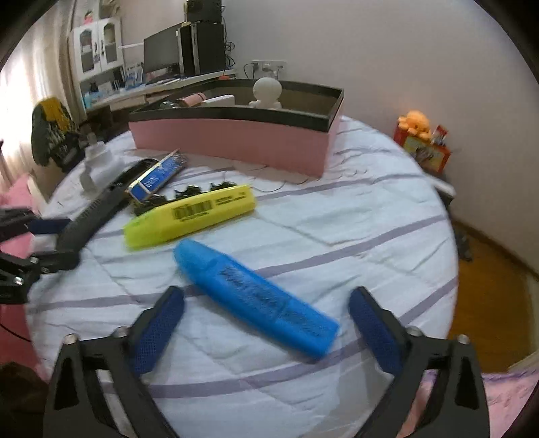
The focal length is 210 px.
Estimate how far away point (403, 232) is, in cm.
14.1
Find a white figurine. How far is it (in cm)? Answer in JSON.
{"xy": [266, 90], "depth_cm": 26.0}
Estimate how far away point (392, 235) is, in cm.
13.9
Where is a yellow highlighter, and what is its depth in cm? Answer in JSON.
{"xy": [175, 219], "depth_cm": 13.7}
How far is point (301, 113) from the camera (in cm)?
15.7
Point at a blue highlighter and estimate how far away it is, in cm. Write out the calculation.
Pixel: (248, 295)
Edge pixels: (239, 318), (264, 278)
Apparent size = √((264 − 239)² + (318 − 278)²) = 47 px
Real size ≈ 2.4 cm
Distance from the camera = focal length × real size / apparent size = 210 × 2.4 / 47 = 10.7 cm
